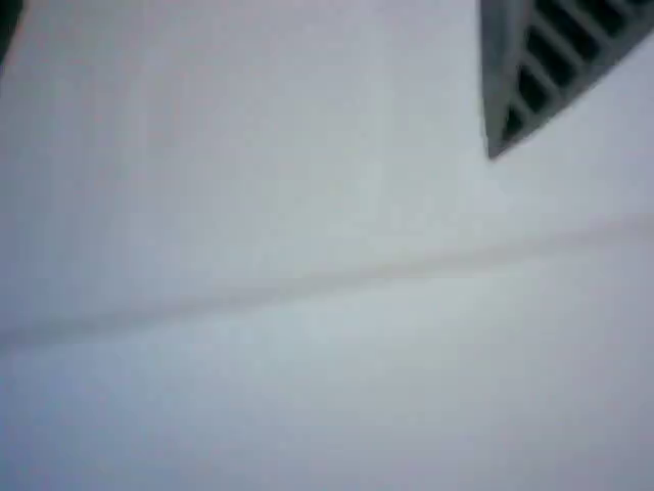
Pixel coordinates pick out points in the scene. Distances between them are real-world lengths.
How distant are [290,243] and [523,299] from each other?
11.3 centimetres

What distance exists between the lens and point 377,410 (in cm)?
23.2

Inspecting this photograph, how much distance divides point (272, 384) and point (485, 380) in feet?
0.345

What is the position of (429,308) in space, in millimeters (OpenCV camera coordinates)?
(53, 32, 217)

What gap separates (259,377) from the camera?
21.9 cm

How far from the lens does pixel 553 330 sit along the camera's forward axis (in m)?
0.224

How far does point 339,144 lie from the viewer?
192mm

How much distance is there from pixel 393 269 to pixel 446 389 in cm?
7.1

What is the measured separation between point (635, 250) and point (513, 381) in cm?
8.3

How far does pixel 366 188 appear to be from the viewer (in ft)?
0.650

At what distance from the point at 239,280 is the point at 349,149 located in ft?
0.242

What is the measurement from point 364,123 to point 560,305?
4.99 inches

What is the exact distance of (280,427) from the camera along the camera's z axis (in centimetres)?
22.8

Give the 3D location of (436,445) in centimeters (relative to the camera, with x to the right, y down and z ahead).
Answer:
(6.2, 10.6, 24.1)

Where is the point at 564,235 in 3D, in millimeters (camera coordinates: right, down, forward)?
(112, -2, 210)

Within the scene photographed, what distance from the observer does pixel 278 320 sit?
211mm

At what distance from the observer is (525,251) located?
0.211 meters

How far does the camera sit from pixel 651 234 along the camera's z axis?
209 millimetres
